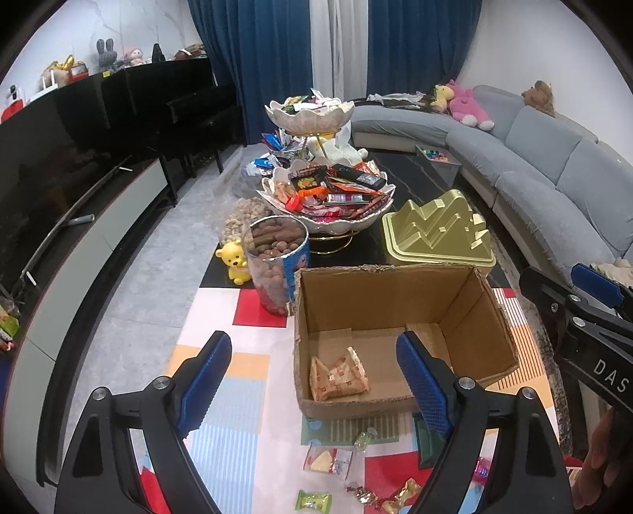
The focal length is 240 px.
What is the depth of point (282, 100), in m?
1.951
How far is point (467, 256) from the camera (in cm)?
34.2
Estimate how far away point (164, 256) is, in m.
1.148
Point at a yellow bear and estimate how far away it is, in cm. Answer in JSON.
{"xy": [232, 252], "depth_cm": 42.0}
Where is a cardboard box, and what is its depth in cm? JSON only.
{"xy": [361, 307], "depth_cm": 32.3}
